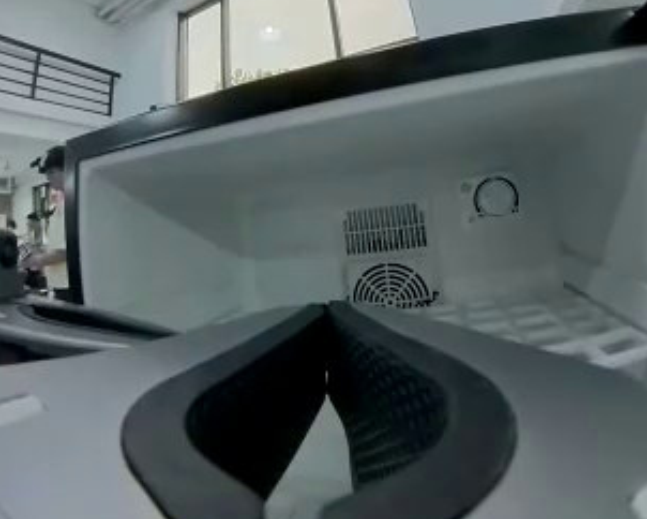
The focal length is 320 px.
- Say whether pixel <348, 286> is located less than 0.18 m from the camera that shot this.
a) No
b) Yes
- a)
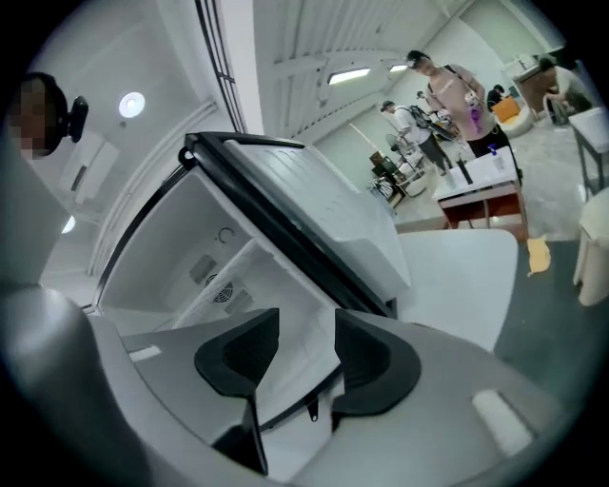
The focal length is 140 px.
- Say whether pixel <351, 136> is located less than 2.4 m from the camera that shot this.
a) No
b) Yes
- a)
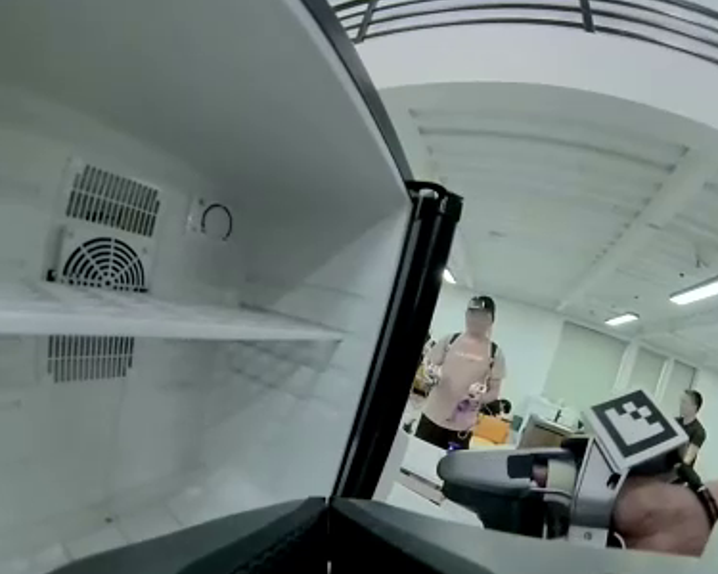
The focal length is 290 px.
- Say whether pixel <290, 259> is located less than 0.26 m from the camera that shot this.
a) Yes
b) No
- b)
